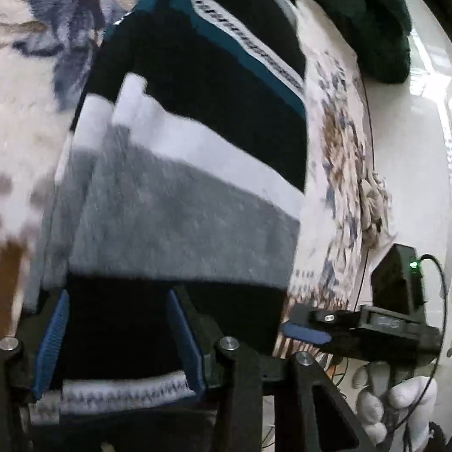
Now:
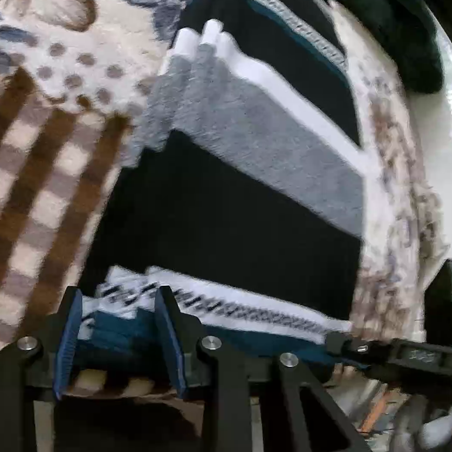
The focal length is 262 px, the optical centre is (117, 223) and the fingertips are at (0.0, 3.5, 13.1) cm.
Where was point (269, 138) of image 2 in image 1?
[190, 223]
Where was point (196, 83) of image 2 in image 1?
[100, 192]
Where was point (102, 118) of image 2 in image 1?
out of view
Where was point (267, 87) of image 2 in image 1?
[196, 158]
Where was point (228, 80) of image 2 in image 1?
[143, 170]
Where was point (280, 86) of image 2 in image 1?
[213, 149]
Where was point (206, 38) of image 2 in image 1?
[120, 113]
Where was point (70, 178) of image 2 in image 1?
out of view
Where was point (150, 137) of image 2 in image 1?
[46, 276]
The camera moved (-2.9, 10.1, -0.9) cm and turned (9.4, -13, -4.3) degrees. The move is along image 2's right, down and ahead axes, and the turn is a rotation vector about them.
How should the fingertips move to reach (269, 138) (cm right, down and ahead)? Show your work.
In image 1: (190, 223)
Lens distortion: too large to triangulate
Estimated depth ~ 17.2 cm
Right of the camera ~ 11.8 cm
Down from the camera ~ -6.7 cm
Offset = (right, down, depth) - fingertips = (11.8, -6.7, 17.2) - (0.0, 3.5, 13.1) = (11.8, -10.2, 4.1) cm
Between the fingers? no
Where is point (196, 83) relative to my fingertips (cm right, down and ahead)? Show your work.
In image 1: (100, 192)
Lens distortion: too large to triangulate
Estimated depth ~ 15.6 cm
Right of the camera ~ 5.4 cm
Down from the camera ~ -9.7 cm
Offset = (right, down, depth) - fingertips = (5.4, -9.7, 15.6) - (0.0, 3.5, 13.1) = (5.4, -13.2, 2.5) cm
Between the fingers? no
